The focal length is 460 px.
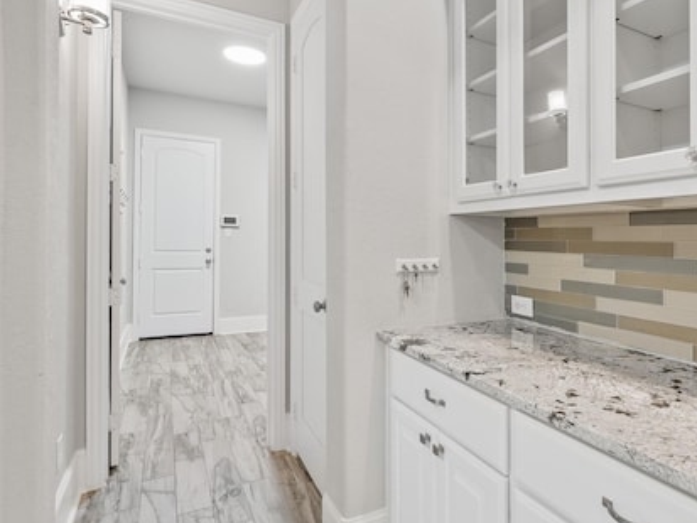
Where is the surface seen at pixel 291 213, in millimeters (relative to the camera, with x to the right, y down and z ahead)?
(-306, -278, 2637)

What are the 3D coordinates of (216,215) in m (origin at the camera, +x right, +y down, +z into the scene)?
(-1.53, -0.57, 5.72)

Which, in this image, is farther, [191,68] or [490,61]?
[191,68]

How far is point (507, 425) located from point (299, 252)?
1.63 meters

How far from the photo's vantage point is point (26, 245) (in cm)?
127

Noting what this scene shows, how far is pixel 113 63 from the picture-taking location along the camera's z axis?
2478mm

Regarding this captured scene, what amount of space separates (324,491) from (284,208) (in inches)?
57.0

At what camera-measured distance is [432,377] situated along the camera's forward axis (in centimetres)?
139

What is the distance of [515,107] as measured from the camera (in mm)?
1460

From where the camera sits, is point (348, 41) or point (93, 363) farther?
point (93, 363)

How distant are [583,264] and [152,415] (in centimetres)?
291

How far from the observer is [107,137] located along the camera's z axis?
7.88 feet

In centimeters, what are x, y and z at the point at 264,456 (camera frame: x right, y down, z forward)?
(-44, 107, 268)

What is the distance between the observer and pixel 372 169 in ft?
5.47

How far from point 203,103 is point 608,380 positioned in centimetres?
559

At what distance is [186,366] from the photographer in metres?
4.44

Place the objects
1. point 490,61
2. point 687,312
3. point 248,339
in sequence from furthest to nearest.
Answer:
point 248,339 > point 490,61 > point 687,312

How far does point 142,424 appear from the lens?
125 inches

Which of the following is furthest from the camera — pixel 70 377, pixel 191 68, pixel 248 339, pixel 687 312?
pixel 248 339

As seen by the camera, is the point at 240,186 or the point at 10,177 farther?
the point at 240,186

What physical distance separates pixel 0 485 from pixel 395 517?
113 cm

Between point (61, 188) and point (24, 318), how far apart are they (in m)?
0.76

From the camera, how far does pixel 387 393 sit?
1699 mm
